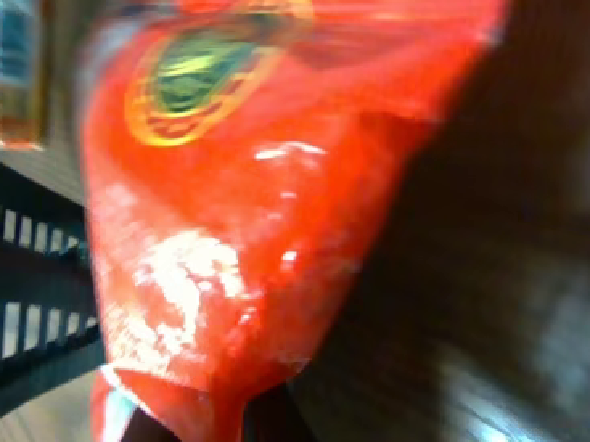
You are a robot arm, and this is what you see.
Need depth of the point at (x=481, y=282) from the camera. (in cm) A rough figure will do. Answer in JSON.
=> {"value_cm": 10}
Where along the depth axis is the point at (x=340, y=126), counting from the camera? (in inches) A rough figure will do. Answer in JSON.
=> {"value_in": 3}
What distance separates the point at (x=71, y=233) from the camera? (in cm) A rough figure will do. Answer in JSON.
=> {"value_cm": 15}
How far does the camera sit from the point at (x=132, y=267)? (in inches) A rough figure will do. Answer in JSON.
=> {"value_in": 3}
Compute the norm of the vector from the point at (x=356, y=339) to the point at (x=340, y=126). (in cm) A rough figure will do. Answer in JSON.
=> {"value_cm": 5}
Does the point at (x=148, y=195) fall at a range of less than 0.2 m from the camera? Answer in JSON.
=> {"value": true}
